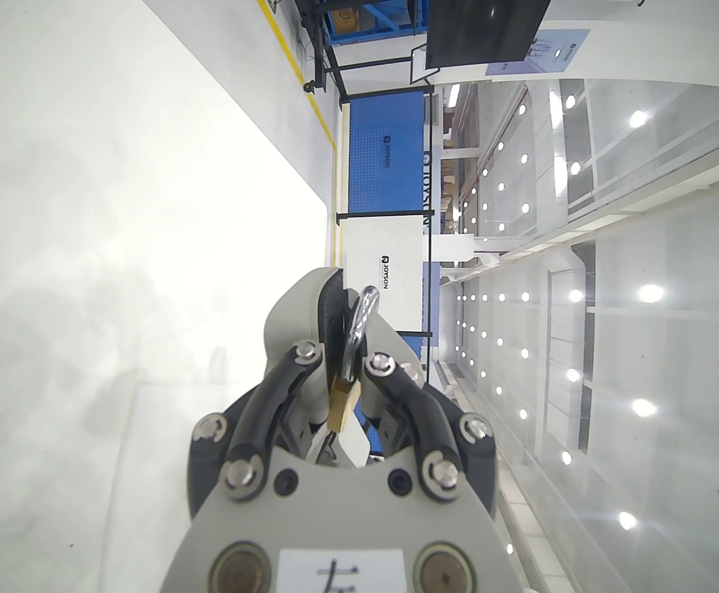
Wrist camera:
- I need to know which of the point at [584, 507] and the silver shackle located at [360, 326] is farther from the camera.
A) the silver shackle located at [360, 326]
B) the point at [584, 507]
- B
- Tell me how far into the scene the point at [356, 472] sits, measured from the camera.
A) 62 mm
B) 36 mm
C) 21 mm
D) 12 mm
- A
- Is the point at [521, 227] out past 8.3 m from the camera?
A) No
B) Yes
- A
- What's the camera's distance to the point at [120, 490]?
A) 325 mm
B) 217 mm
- B
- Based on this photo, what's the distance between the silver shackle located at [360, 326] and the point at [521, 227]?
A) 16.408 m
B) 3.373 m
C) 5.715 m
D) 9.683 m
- C
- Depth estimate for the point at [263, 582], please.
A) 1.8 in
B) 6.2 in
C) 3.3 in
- A
